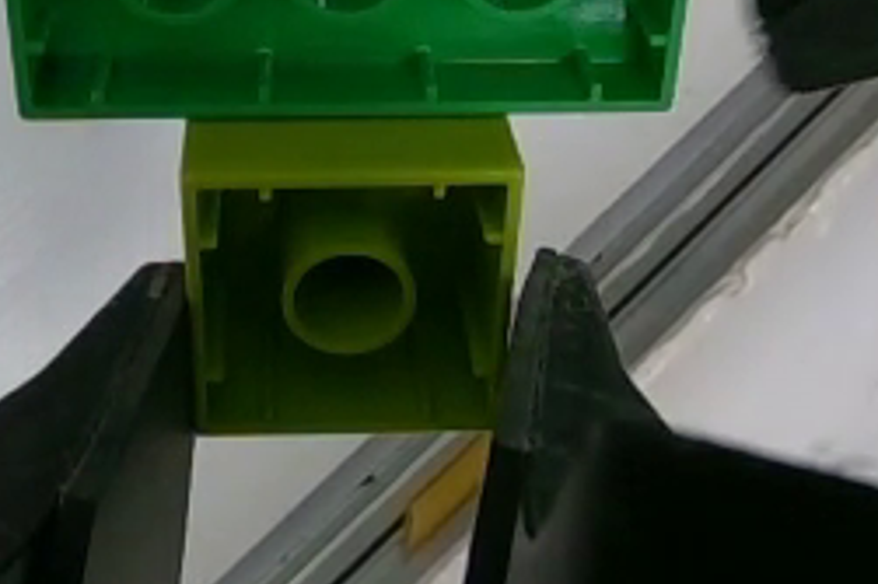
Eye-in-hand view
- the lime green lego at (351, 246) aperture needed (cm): 3
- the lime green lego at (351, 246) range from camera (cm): 13
